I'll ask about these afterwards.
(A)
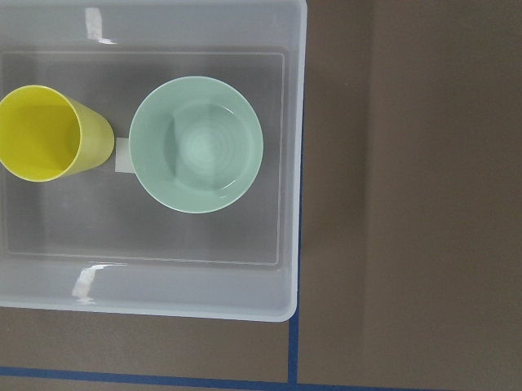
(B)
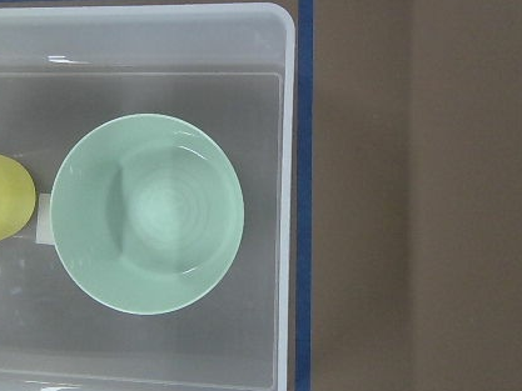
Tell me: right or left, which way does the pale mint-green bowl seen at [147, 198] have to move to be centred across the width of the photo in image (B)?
right
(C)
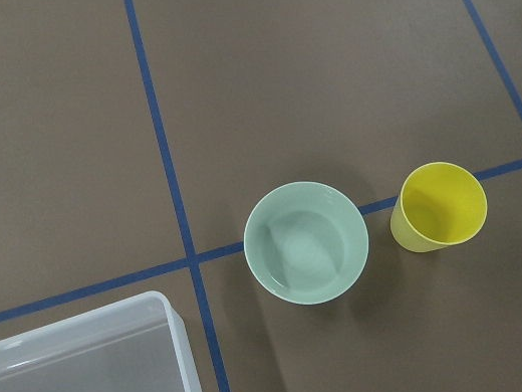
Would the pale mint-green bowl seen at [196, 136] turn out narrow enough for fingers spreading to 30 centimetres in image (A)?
yes
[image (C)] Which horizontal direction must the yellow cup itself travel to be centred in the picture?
left
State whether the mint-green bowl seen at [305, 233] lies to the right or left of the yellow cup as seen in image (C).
left
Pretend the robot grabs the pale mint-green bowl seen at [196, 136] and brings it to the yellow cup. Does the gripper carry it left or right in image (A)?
left
